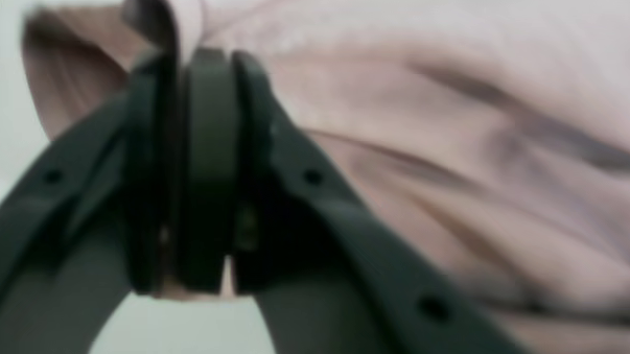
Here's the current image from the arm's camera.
**Question:** Is the point at column 576, row 291 more than 57 centimetres from where the picture was taken? Reply YES or NO.
**Answer:** NO.

**Question:** Estimate depth: the point at column 193, row 144. I need it in centimeters. A rough figure will do. Reply in plain English.
**Answer:** The distance between the lens and the point at column 193, row 144 is 9 centimetres.

**Question:** Less than 20 centimetres from the camera: is that where the point at column 238, row 202 is? Reply YES or NO.
**Answer:** YES.

**Question:** Find the distance between the point at column 42, row 314 and the point at column 193, row 144. I need it in centimeters. A rough figure will do. Reply in plain English.
**Answer:** The segment joining the point at column 42, row 314 and the point at column 193, row 144 has a length of 4 centimetres.

